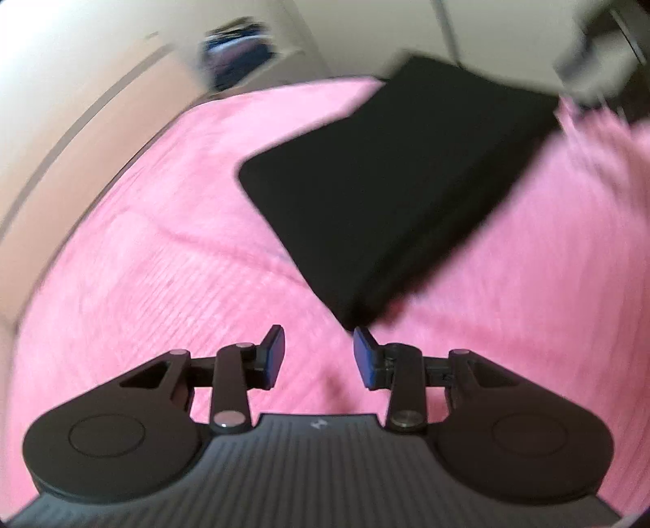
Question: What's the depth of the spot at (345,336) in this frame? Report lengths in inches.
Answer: 8.9 in.

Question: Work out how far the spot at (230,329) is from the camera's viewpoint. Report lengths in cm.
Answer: 27.8 cm.

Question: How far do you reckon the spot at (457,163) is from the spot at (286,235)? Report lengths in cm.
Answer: 16.1 cm.

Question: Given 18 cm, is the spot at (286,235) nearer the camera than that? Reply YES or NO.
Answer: NO.

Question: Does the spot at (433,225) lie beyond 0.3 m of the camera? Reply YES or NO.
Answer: NO.

